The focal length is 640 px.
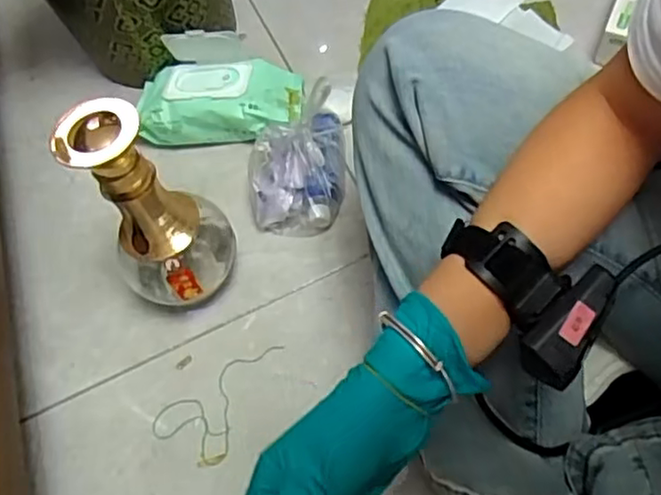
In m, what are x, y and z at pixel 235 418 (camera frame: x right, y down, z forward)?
(-0.082, 0.147, 0.596)

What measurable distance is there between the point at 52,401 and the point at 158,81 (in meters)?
0.359

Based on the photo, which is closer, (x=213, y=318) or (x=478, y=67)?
(x=478, y=67)

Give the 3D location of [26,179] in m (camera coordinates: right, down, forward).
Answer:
(-0.344, -0.081, 0.753)

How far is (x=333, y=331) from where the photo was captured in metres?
0.616

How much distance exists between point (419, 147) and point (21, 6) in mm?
754

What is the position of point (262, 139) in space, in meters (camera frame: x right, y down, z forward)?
(-0.069, -0.113, 0.660)

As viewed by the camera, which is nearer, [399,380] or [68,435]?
[399,380]

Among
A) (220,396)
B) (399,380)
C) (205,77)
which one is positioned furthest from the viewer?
(205,77)

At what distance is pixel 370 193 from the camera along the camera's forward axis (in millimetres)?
466

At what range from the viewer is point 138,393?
0.618 m

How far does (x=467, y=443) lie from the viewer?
1.491 ft

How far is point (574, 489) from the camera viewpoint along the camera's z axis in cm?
43.5

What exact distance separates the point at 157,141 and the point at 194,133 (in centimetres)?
4.9

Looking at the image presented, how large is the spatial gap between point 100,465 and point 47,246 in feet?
0.781

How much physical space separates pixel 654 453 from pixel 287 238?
1.265 ft

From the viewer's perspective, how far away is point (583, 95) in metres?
0.370

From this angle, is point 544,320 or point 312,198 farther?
point 312,198

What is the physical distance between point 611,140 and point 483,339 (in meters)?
0.137

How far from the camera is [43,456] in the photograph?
0.605m

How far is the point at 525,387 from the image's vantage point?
42.8cm

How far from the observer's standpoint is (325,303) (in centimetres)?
63.5

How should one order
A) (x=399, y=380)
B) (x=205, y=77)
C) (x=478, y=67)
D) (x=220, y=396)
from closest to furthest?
(x=399, y=380) → (x=478, y=67) → (x=220, y=396) → (x=205, y=77)
